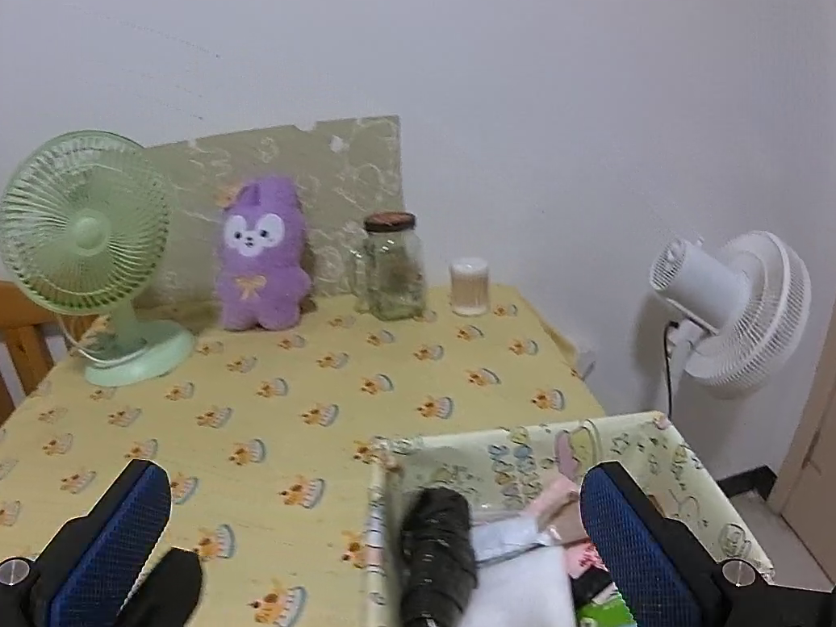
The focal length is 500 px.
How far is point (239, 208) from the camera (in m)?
0.699
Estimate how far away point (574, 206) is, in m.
0.761
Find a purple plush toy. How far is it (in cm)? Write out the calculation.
Location: (263, 283)
Endpoints: (220, 252), (302, 252)
Size in pixels = 302 - 220 = 82 px
Actual size ≈ 11.9 cm
Depth = focal length × actual size / size in pixels = 500 × 11.9 / 82 = 72.6 cm
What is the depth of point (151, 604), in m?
0.085
